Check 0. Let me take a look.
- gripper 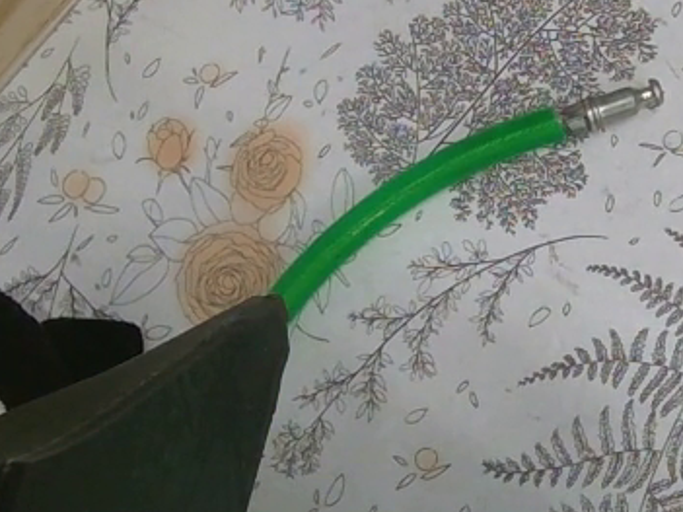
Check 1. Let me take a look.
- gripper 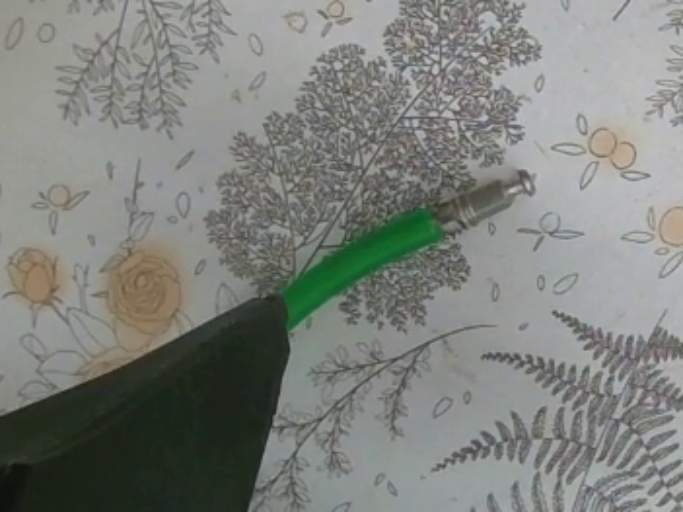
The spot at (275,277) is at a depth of 12 inches.
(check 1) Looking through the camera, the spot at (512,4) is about 10 inches away.
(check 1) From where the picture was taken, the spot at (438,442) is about 11 inches away.
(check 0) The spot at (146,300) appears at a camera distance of 13 inches.
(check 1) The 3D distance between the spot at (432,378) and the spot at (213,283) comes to 3 inches.
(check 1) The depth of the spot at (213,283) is 12 inches.
